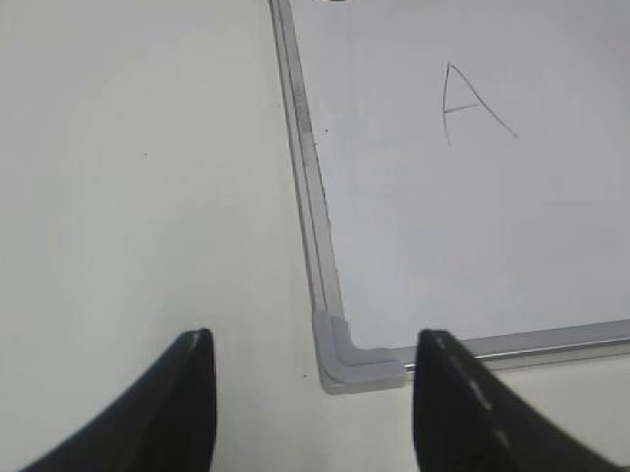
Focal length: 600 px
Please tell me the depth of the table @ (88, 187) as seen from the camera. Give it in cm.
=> The camera is 44.9 cm from the table @ (88, 187).
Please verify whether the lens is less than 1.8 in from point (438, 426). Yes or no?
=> no
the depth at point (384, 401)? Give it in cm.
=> Point (384, 401) sits about 34.0 cm away.
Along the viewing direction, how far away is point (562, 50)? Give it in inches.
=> Maybe 19.4 in.
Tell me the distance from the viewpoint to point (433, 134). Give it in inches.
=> About 17.7 in.
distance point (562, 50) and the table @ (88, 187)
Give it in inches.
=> About 15.5 in, straight-line.
